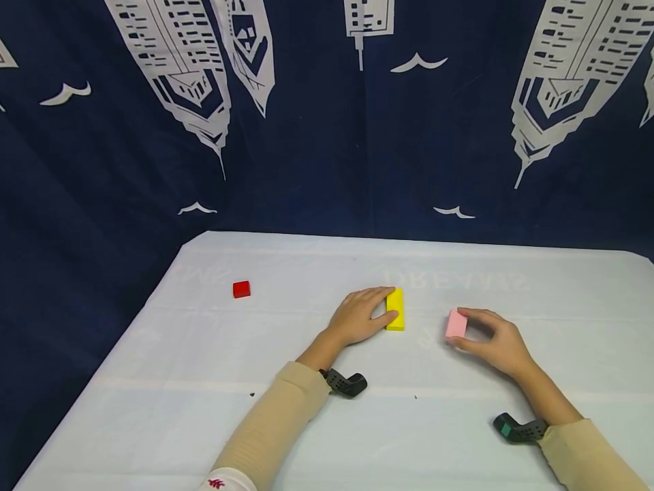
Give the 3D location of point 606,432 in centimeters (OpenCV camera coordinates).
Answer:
(35.9, 26.7, 38.5)

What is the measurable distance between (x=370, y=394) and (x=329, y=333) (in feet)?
0.376

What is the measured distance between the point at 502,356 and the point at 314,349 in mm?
272

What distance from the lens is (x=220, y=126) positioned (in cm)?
58.6

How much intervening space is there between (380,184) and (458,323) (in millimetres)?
310

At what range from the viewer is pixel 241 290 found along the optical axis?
2.091 ft

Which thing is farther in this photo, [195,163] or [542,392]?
[195,163]

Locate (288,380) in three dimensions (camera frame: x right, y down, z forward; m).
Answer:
(-0.051, 0.203, 0.446)

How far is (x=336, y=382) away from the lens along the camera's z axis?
459 mm

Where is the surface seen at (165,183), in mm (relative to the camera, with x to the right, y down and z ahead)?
(-306, -130, 653)

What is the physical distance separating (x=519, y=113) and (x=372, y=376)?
503 mm

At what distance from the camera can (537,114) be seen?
18.19 inches

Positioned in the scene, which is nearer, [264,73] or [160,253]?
[264,73]

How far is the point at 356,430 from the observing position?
1.437 feet

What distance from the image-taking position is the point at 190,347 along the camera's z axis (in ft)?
1.866

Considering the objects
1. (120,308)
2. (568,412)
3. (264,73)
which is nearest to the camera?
(568,412)

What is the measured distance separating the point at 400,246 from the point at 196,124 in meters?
0.474

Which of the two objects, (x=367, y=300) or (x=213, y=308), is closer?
(x=367, y=300)

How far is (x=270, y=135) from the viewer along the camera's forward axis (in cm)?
57.4

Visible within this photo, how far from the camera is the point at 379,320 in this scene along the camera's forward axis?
538 millimetres

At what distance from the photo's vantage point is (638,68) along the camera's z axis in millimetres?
378

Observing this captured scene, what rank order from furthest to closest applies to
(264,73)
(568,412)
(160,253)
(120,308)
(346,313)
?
(160,253), (120,308), (346,313), (264,73), (568,412)

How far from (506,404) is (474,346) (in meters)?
0.094
